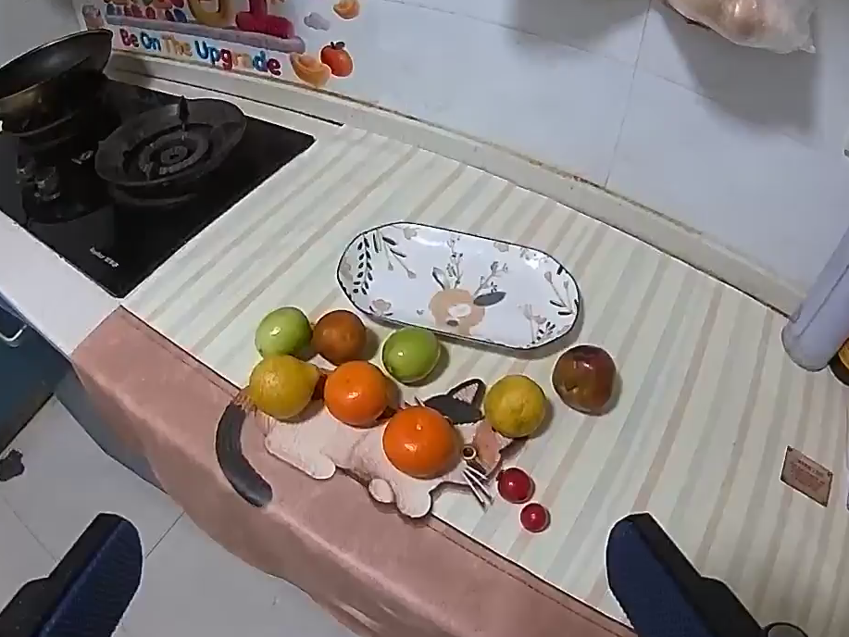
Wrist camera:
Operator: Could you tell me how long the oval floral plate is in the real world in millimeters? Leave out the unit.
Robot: 283
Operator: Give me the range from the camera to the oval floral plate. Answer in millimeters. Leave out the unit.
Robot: 664
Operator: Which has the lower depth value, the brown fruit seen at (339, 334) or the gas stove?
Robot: brown fruit
